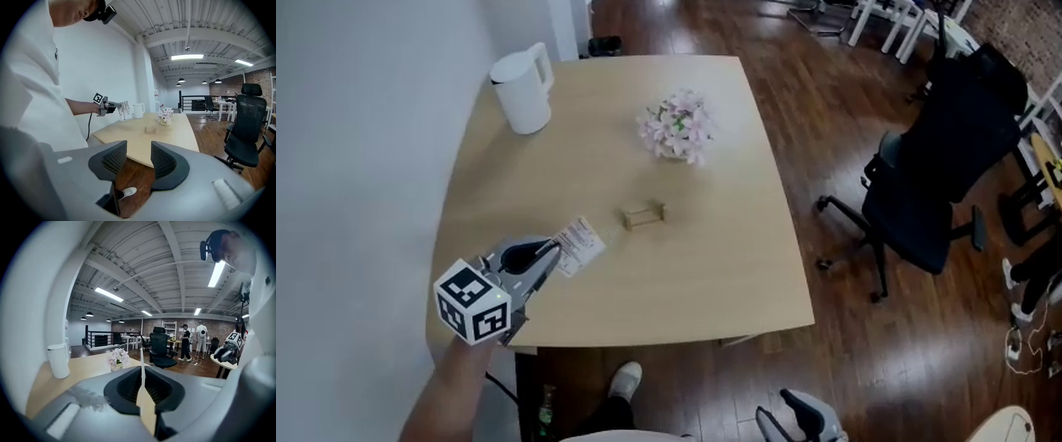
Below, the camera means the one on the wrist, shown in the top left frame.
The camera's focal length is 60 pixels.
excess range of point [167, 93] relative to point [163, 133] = 460.7 centimeters
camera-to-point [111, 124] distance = 87.9 centimeters
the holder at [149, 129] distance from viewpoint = 63.2 centimeters
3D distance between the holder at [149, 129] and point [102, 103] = 48.5 centimeters
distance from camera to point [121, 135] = 58.7 centimeters
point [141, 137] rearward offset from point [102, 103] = 14.8 centimeters
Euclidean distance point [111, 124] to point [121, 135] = 37.2 centimeters
